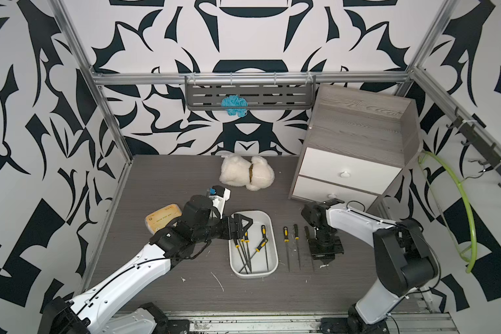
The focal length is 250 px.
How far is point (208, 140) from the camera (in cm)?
119.3
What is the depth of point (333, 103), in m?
0.954
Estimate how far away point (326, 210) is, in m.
0.674
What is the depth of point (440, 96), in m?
0.788
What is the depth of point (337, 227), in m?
0.658
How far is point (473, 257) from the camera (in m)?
0.650
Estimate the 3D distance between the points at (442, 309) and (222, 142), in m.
1.040
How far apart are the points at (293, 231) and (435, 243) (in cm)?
43.2
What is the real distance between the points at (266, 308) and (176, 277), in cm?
32.1
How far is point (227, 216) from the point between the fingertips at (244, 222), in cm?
11.3
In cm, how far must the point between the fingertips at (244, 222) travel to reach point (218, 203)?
11.5
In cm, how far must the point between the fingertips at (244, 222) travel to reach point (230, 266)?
17.6
